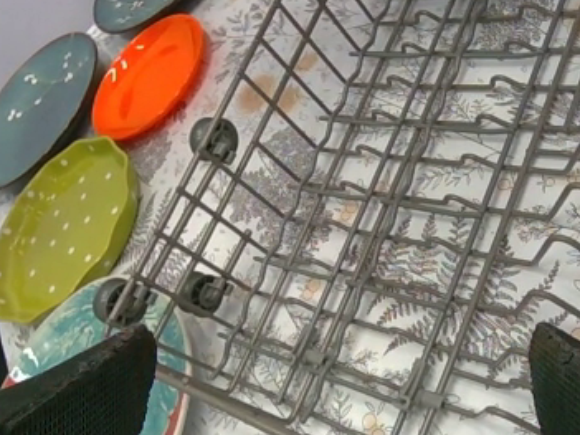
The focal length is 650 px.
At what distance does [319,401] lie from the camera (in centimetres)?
38.5

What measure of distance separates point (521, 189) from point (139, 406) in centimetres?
29.1

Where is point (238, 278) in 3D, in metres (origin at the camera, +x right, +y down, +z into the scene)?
(-0.037, 0.045, 0.480)

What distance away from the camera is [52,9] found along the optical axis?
34.33 inches

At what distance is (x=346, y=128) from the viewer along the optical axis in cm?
48.4

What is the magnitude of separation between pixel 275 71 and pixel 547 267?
31.9 centimetres

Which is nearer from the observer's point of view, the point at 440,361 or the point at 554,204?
the point at 554,204

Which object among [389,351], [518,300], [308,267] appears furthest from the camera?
[308,267]

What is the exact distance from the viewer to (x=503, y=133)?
0.39 m

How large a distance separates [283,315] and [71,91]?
1.530 ft

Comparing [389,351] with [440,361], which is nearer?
[440,361]

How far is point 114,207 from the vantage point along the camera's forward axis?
0.61 m

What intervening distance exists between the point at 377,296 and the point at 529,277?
3.72 inches

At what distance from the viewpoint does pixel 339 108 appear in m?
0.49

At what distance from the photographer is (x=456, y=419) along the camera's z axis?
329 mm

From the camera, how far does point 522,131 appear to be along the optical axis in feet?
1.27

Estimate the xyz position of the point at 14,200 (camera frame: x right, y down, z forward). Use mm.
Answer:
(-307, -17, 753)
